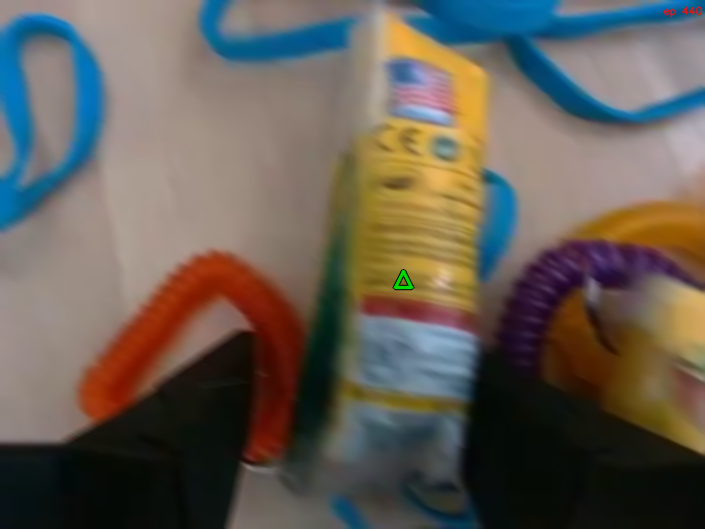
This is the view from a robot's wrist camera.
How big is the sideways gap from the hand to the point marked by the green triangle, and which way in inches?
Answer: right: 0.3
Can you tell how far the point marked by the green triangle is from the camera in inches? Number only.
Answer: 3.1
